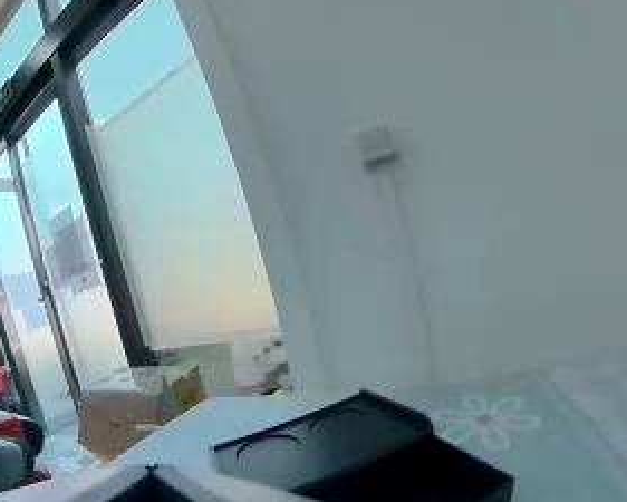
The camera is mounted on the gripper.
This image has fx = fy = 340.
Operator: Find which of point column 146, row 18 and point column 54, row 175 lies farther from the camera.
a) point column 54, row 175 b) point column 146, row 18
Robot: a
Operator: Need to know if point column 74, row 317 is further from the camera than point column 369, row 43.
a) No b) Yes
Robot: b
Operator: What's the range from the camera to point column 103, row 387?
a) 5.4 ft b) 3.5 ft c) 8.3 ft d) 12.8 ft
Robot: b
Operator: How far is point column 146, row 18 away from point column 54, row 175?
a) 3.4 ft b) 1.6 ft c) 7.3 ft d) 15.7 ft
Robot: a
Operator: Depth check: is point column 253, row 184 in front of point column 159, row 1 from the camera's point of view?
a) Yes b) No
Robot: a
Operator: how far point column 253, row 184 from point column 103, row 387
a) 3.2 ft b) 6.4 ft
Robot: a
